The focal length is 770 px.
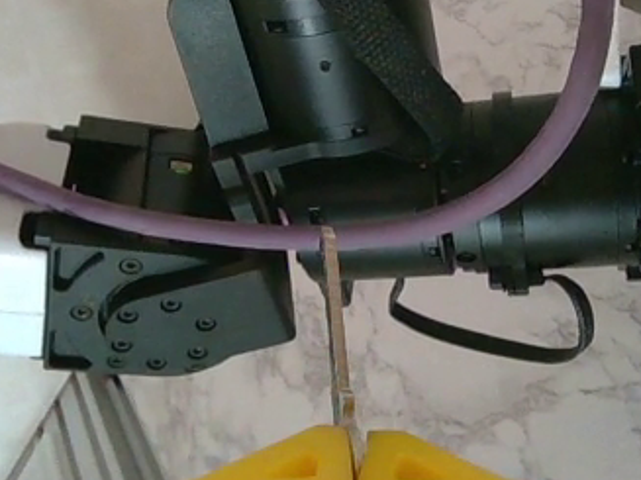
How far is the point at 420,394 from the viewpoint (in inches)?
14.93

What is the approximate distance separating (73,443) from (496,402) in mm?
453

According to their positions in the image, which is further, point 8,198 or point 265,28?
point 8,198

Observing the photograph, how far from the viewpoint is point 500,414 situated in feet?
1.101

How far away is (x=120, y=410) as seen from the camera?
2.097 feet

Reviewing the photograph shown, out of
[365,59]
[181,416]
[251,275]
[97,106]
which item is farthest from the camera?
[97,106]

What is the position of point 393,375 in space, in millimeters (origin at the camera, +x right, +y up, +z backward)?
(37, -68, -401)

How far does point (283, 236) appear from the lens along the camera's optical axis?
0.210 meters

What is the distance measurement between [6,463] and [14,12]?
0.416 metres

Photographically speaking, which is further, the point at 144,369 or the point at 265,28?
the point at 144,369

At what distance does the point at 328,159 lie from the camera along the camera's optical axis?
22.3 centimetres

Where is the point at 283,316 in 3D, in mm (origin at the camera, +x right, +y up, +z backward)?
(-11, -22, -234)

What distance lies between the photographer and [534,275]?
23.3cm

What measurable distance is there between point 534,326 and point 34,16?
1.641ft

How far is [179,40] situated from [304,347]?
0.303m

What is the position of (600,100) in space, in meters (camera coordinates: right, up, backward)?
(0.079, 0.039, -0.211)

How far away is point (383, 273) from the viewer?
238 millimetres

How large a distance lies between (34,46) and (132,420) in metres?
0.319

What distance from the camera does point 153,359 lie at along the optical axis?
24.0 cm

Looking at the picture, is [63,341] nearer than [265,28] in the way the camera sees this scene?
No

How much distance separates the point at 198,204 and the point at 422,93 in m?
0.078

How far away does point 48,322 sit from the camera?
8.96 inches

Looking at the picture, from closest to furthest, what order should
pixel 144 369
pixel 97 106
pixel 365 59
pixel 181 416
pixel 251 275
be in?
pixel 365 59 < pixel 251 275 < pixel 144 369 < pixel 181 416 < pixel 97 106
